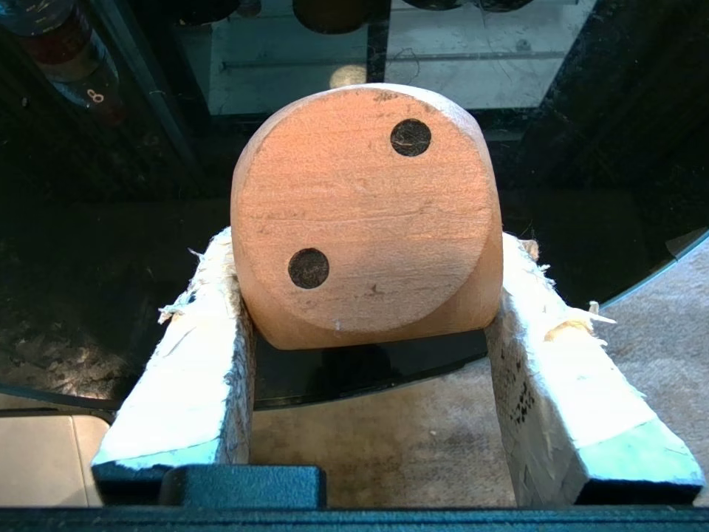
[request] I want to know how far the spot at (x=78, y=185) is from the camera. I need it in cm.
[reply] 27.7 cm.
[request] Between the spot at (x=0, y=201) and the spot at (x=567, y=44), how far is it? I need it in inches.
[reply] 14.7 in.
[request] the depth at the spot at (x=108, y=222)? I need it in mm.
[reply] 268 mm.
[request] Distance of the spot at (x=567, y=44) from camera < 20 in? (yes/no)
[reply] Yes.
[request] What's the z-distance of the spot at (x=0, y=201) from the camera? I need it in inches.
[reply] 10.7 in.
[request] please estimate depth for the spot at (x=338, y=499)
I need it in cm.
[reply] 61.0 cm.
